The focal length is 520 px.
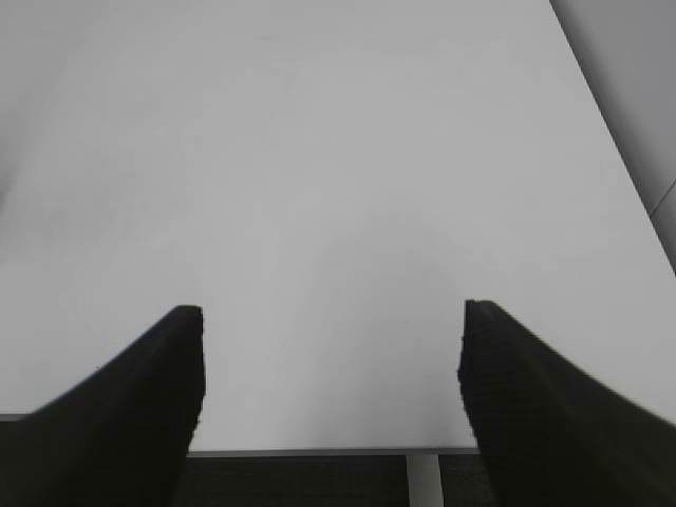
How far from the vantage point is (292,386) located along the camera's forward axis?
353 millimetres

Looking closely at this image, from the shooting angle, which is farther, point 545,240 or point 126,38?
point 126,38

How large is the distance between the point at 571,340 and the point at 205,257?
283 millimetres

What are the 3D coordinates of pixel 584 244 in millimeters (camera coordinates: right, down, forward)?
(199, 9, 425)

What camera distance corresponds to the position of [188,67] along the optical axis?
1.811 ft

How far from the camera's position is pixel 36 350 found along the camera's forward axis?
366mm

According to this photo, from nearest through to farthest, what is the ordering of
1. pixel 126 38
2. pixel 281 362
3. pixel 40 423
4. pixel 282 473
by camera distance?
pixel 40 423, pixel 281 362, pixel 126 38, pixel 282 473

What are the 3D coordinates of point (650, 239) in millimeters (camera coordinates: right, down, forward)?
(254, 4, 429)

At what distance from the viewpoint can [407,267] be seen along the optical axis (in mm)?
409

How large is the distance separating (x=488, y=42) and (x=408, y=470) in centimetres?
94.6

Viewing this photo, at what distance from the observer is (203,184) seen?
1.500 feet

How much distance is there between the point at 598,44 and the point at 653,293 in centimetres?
32.2

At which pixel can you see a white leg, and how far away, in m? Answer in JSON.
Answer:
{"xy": [423, 481], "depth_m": 1.157}

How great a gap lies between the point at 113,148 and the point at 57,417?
451 mm

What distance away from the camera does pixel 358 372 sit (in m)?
0.36

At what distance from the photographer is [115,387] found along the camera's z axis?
83 mm

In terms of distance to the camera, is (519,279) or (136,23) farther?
(136,23)

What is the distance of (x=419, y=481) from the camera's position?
115.8cm
